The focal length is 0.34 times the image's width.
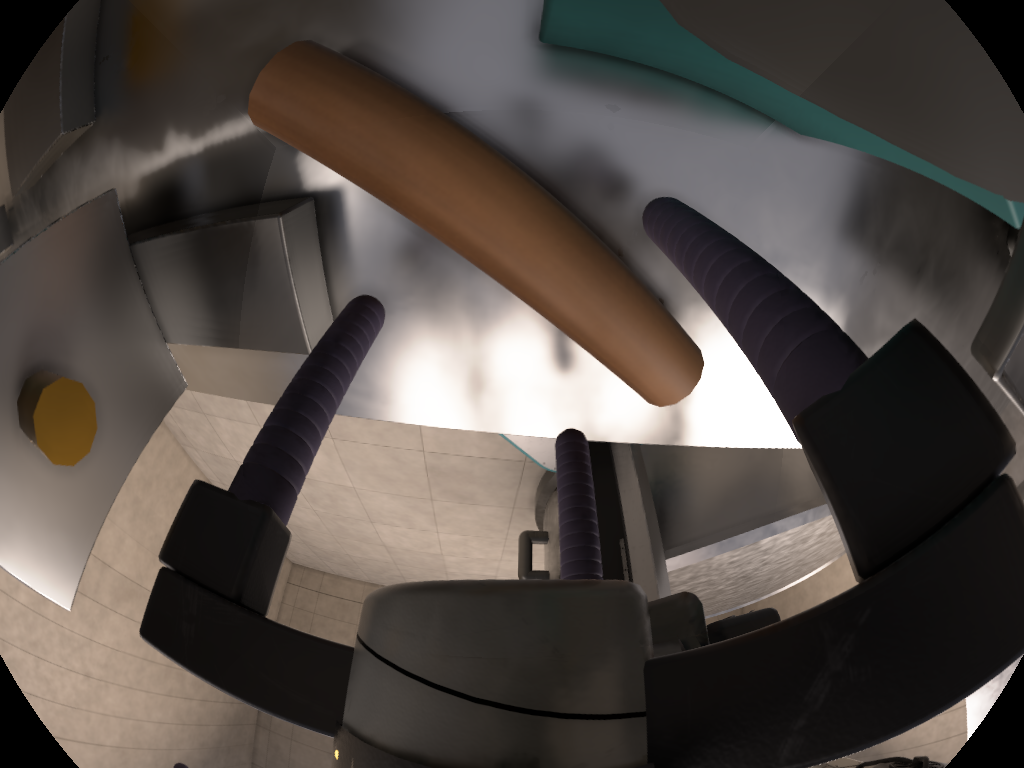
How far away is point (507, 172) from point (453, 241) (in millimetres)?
29

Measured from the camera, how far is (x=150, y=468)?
152.3 cm

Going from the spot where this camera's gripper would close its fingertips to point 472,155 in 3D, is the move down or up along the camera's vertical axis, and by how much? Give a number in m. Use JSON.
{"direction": "up", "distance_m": 0.048}

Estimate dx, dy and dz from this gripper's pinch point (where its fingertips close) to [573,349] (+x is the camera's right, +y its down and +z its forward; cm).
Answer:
(2.3, 0.4, 3.7)

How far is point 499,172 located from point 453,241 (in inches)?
1.07

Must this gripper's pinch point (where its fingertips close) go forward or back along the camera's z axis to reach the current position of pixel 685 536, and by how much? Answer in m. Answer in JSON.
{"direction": "forward", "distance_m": 0.812}

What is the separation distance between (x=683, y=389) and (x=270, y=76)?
200mm

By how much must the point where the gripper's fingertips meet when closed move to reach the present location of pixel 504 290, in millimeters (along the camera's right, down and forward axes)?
(-11, -21, 16)

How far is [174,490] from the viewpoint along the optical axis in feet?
5.79

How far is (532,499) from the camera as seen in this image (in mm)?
1933

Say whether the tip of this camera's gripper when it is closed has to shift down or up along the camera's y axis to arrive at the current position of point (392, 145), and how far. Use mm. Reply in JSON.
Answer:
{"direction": "up", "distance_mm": 48}

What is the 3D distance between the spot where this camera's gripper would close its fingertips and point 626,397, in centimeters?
8.9

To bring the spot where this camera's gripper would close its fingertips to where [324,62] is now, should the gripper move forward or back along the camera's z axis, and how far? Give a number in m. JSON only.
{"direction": "back", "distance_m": 0.074}

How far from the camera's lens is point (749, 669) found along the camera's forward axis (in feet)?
0.07

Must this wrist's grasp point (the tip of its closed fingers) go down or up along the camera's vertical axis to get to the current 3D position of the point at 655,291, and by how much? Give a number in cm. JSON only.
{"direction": "up", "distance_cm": 2.2}

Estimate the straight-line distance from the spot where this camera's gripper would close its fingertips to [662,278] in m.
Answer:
0.07

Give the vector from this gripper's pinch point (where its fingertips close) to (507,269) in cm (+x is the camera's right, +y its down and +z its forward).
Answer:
(-0.9, -1.6, -2.8)

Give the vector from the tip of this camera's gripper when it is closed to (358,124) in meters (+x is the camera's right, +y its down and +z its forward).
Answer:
(-0.053, -0.055, -0.063)

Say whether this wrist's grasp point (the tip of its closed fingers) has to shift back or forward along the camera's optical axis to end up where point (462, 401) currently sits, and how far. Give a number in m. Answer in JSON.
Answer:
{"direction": "forward", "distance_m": 0.065}

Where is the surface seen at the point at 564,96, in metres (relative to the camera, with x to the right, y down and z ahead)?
(0.019, -0.106, 0.097)
